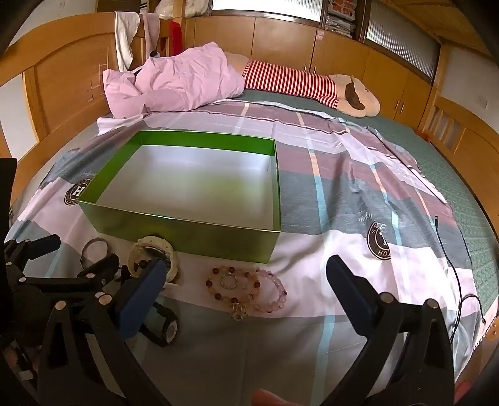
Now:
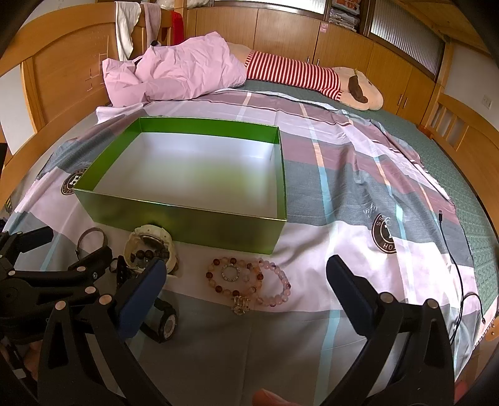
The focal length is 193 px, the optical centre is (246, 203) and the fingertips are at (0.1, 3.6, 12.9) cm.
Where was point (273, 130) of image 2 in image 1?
[269, 142]
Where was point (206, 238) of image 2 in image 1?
[206, 248]
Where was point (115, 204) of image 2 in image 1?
[118, 216]
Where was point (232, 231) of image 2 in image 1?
[230, 242]
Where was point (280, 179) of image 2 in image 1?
[275, 191]
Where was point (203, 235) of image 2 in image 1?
[203, 245]
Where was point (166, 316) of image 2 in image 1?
[168, 322]
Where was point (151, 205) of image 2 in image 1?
[152, 217]
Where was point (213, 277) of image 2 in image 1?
[212, 285]
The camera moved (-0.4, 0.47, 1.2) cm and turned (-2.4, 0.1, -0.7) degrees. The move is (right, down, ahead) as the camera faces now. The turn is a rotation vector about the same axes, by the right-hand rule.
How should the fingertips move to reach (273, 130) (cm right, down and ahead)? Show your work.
Match in image 1: (269, 142)
Lens distortion: small
Without the rotation = (269, 142) rotated by (2.4, -0.1, 0.7) degrees = (270, 133)
Shift in x = 270 - 273 = -3 px, too small to triangulate
Estimated depth ~ 31.7 cm
Right of the camera ~ 4.7 cm
Down from the camera ~ -12.7 cm
From the fingertips = (right, down, depth) - fingertips = (4.7, -12.7, 31.7) - (0.1, 3.6, 12.9) = (4.6, -16.3, 18.8) cm
Between the fingers? no
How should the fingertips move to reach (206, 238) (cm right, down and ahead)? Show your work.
Match in image 1: (206, 248)
Lens distortion: small
Without the rotation = (206, 248) rotated by (2.4, -0.1, 0.7) degrees = (206, 239)
Shift in y = 239 - 238 = 1 px, too small to triangulate
Estimated depth ~ 21.5 cm
Right of the camera = (x - centre x) * depth / focal length = (206 - 246) * 21.5 / 193 = -4.5 cm
Down from the camera = (y - centre y) * depth / focal length = (238 - 203) * 21.5 / 193 = 3.9 cm
From the fingertips = (right, down, depth) - fingertips = (-4.5, 3.9, 21.5) - (0.1, 3.6, 12.9) = (-4.6, 0.3, 8.6) cm
Between the fingers? no
